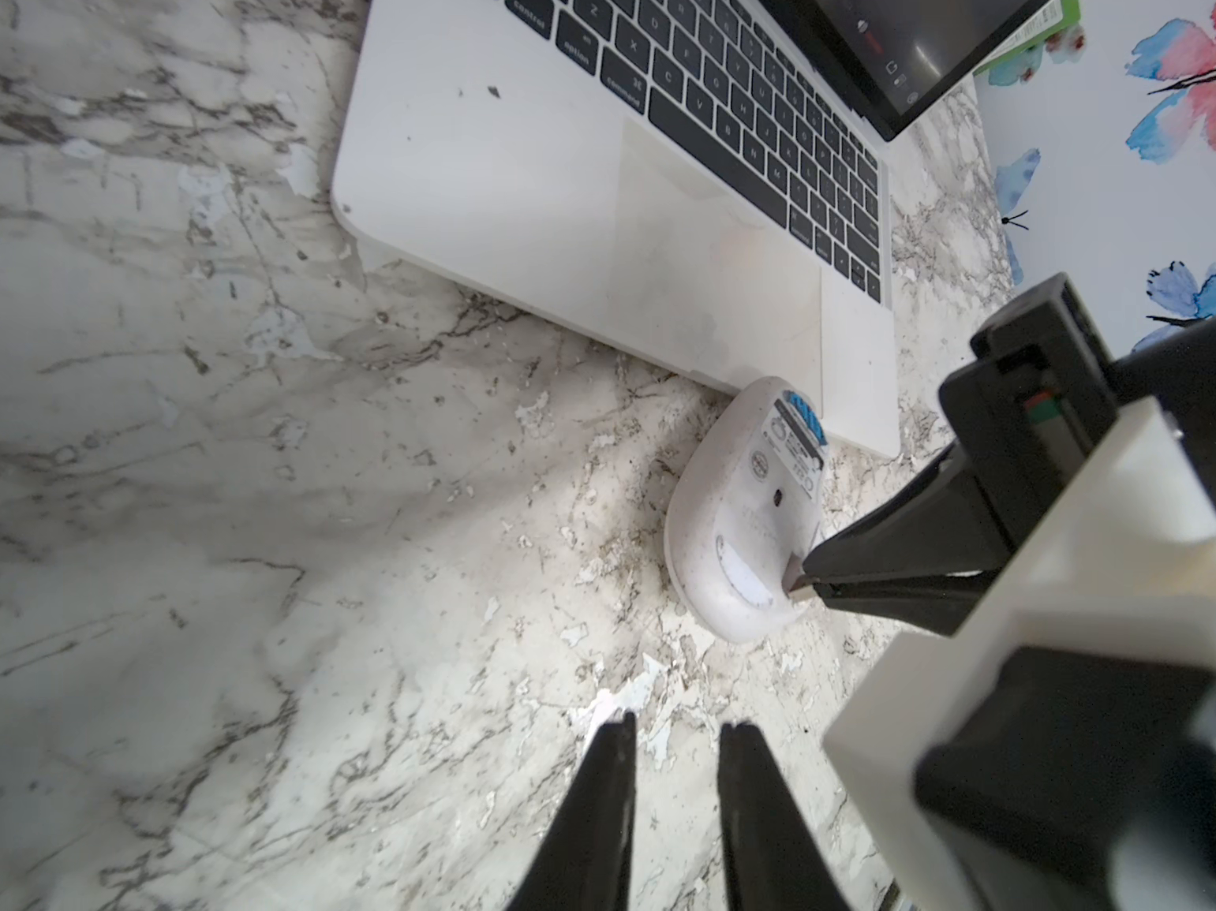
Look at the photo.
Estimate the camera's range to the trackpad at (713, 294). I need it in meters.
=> 0.234 meters
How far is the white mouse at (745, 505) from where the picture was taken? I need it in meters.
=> 0.188 meters
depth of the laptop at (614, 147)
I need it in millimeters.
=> 206 millimeters
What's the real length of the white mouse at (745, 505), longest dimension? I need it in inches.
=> 3.8 inches
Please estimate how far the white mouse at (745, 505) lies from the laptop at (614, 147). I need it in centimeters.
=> 13.8 centimeters
